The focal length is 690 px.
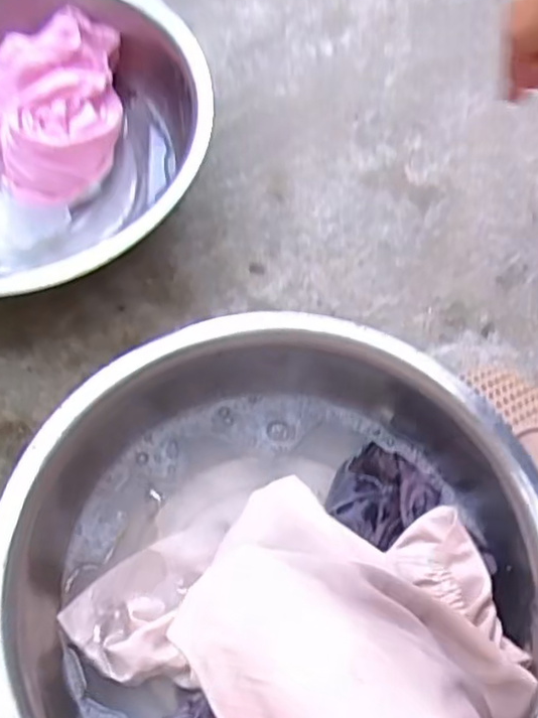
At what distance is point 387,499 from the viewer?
539 mm

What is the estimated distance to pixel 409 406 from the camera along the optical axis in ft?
1.86

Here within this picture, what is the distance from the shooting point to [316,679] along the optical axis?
241 mm

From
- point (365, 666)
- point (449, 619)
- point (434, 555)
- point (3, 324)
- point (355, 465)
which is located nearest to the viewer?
point (365, 666)

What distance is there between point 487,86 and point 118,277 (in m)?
0.48

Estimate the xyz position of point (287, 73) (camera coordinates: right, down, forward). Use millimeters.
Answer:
(21, -329, 807)

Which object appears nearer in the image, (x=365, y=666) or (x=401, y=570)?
(x=365, y=666)

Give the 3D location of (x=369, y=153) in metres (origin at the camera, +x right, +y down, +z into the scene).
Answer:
(0.109, -0.223, 0.760)

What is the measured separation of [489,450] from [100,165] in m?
0.45

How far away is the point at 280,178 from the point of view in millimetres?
740

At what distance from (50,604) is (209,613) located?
0.28 meters

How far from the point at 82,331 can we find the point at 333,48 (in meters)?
0.47

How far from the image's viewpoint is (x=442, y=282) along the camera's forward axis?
689 millimetres

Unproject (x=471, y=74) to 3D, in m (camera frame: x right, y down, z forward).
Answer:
(0.235, -0.332, 0.822)

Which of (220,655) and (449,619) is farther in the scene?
(449,619)

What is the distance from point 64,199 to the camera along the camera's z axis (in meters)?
0.66

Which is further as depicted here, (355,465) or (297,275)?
(297,275)

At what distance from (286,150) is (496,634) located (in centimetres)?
52.4

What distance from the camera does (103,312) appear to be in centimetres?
65.4

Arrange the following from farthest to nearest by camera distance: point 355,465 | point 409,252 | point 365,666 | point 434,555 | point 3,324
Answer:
point 409,252, point 3,324, point 355,465, point 434,555, point 365,666

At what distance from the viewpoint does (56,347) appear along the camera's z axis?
63.2 cm

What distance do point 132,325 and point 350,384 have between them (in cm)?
21.8

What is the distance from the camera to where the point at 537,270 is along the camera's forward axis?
0.70m
